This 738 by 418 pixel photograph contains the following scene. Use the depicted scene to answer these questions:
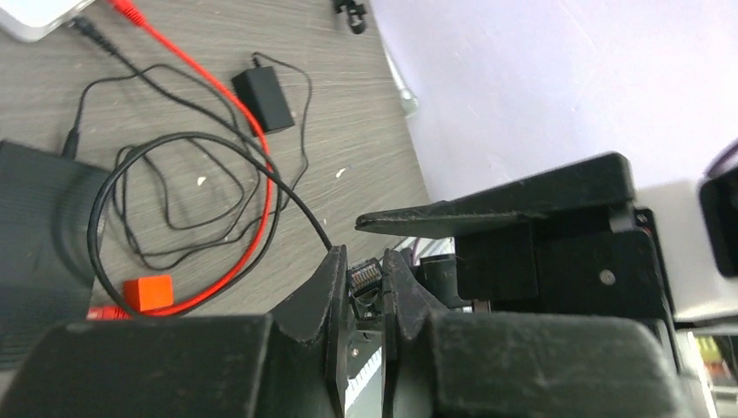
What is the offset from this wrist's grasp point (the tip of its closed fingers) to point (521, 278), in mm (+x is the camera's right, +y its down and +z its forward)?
(80, 16, 41)

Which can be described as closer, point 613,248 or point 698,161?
point 613,248

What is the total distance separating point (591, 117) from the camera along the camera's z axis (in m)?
0.670

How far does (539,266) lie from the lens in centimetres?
18.6

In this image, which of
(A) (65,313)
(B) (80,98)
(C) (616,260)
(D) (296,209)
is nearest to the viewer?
(C) (616,260)

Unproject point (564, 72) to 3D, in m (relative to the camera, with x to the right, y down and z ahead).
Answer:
(0.351, -0.249, 0.669)

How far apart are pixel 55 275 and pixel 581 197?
1.019 ft

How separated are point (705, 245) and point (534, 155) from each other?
611 millimetres

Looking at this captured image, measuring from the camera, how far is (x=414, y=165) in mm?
789

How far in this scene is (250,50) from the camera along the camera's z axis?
458 mm

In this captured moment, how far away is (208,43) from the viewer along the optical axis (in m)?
0.408

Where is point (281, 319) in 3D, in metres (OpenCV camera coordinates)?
(-0.018, 0.022, 0.078)

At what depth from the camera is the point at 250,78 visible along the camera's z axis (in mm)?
411

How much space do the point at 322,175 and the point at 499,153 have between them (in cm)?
41.2

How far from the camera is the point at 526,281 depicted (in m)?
0.188

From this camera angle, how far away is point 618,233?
166mm

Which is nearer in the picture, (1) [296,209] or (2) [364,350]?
(1) [296,209]

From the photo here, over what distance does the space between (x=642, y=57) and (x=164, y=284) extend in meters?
0.754

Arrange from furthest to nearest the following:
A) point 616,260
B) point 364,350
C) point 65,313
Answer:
point 364,350, point 65,313, point 616,260

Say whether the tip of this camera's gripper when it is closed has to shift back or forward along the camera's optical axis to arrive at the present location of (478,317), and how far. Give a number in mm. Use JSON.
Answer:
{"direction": "back", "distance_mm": 115}

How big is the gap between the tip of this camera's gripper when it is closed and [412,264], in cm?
52.5

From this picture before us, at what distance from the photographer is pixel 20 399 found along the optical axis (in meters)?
0.029

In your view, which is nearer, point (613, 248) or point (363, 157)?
point (613, 248)

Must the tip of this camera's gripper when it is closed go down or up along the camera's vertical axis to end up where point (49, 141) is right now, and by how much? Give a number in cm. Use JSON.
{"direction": "up", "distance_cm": 6.9}

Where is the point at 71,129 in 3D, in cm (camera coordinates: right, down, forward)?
(-21.9, -6.1, 27.4)

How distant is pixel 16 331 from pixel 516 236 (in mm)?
293

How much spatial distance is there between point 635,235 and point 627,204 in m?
0.015
